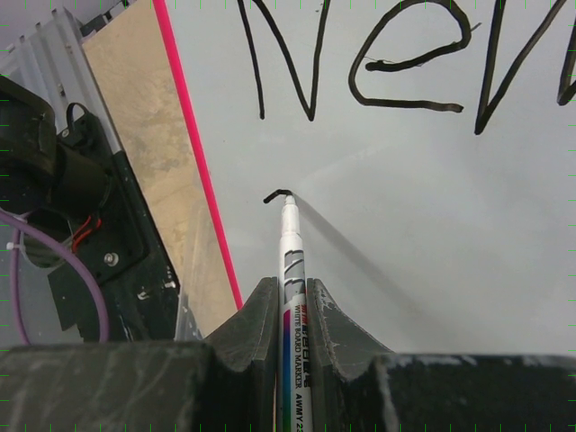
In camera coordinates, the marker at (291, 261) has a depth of 144 millimeters.
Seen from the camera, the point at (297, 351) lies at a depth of 77 millimeters.
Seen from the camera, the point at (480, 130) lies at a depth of 134 millimeters.
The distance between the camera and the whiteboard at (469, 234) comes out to 158 millimeters.
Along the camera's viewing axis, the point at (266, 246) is 220 millimeters out.
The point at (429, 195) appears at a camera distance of 157 millimeters.
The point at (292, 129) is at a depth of 167 millimeters.
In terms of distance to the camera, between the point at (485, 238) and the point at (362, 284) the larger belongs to the point at (362, 284).
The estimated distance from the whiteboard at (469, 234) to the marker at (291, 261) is 76 millimeters.
